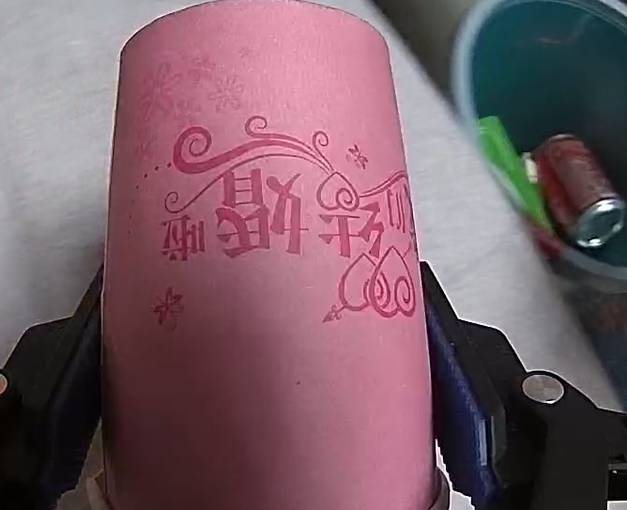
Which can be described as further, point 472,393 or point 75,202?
point 75,202

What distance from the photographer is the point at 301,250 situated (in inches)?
3.19

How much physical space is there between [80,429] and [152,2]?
0.694ft

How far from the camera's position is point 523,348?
0.224 metres

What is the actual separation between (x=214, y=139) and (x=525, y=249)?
19.0cm

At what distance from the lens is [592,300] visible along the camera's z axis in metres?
0.665

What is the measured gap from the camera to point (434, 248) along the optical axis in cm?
22.8

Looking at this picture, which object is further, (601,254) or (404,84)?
(601,254)

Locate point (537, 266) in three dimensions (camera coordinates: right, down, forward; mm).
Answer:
(96, 8, 237)

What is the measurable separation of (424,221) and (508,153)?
0.296 m

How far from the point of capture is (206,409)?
0.256 ft

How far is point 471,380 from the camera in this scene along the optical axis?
85 mm

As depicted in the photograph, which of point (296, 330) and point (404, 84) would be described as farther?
point (404, 84)

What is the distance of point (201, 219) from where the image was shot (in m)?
0.080

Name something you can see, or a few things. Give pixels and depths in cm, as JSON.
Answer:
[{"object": "inverted pink paper cup", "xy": [268, 275], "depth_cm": 8.0}]

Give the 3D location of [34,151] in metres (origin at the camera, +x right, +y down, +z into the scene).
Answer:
(-0.111, -0.038, 0.207)

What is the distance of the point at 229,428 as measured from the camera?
0.077 meters
